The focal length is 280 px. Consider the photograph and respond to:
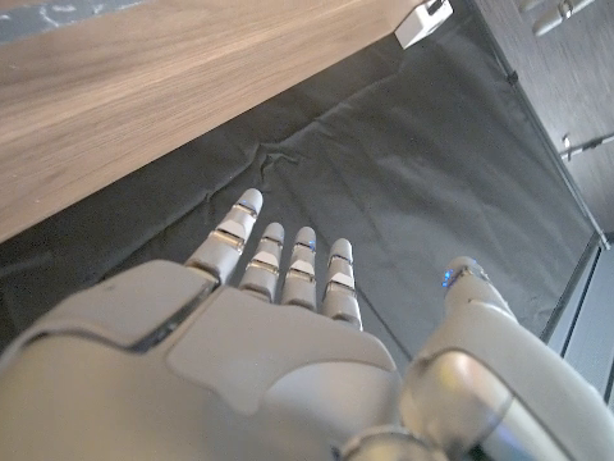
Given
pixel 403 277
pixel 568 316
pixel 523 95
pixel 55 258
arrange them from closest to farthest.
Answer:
1. pixel 55 258
2. pixel 403 277
3. pixel 523 95
4. pixel 568 316

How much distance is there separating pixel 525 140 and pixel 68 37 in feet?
3.386

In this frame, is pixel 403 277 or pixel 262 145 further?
pixel 403 277

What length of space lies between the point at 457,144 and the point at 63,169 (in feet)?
2.461

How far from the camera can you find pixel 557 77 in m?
1.501

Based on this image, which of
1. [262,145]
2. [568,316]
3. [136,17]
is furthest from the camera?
[568,316]

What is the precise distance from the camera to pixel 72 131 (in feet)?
0.875

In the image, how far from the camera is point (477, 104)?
758mm

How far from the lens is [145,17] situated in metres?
0.215

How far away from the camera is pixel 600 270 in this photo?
1.372 metres

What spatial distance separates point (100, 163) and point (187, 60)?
15.2 cm

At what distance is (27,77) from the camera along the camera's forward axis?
0.198 metres

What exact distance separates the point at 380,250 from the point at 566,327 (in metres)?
1.404

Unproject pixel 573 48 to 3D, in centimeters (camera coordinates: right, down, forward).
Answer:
(137.3, -86.4, 140.1)

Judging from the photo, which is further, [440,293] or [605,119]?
[605,119]

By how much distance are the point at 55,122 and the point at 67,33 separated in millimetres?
83

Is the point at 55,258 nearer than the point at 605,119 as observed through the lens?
Yes

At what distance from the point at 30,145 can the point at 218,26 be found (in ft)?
0.597

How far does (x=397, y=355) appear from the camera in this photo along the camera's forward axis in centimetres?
54.0

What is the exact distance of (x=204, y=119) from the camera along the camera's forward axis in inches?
16.57

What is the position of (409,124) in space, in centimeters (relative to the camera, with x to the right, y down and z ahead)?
(23.8, -22.3, 64.5)

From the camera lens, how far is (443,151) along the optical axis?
672 mm

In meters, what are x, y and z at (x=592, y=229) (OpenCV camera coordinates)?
(0.939, -0.002, 0.872)
